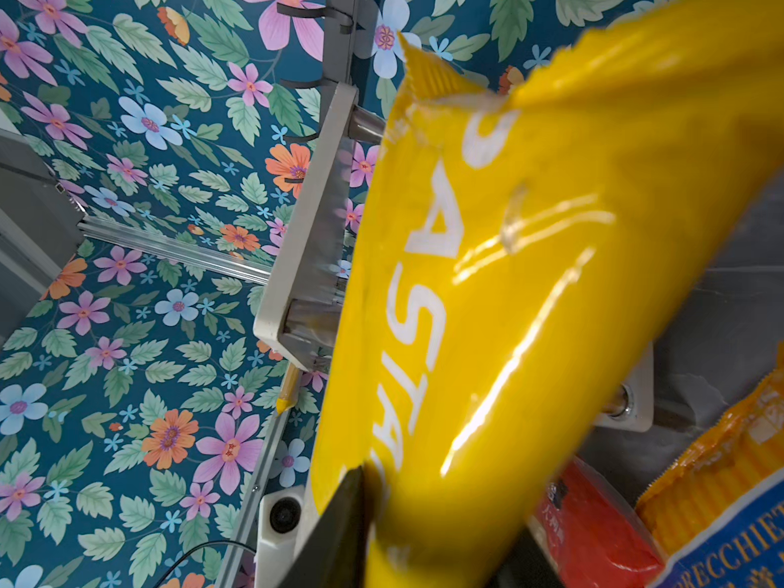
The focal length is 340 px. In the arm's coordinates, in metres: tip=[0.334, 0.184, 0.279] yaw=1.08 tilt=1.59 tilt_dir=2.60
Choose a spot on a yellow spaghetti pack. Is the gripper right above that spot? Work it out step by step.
Yellow spaghetti pack: pixel (760, 514)
Spot straight below the gripper: (415, 484)
Error right in the picture: about -0.031 m (measured parallel to the ground, though from here the point appears right of the landing spot)
Error up in the picture: about 0.057 m (measured parallel to the ground, though from here the point appears below the landing spot)
Picture right, in the arm's axes = (cos(yaw), sin(yaw)) = (cos(1.08), sin(1.08)) = (0.471, 0.882)
Picture up, in the arm's axes = (-sin(yaw), cos(yaw)) = (-0.882, 0.471)
Move = error right * picture right + error up * picture up = -0.031 * (0.471, 0.882) + 0.057 * (-0.882, 0.471) = (-0.065, 0.000) m
New position = tip + move = (0.334, 0.184) + (-0.065, 0.000) = (0.269, 0.184) m
Length of the move = sqrt((-0.065)^2 + 0.000^2) = 0.065 m
Lined up (within 0.02 m)? 0.065 >= 0.02, so no
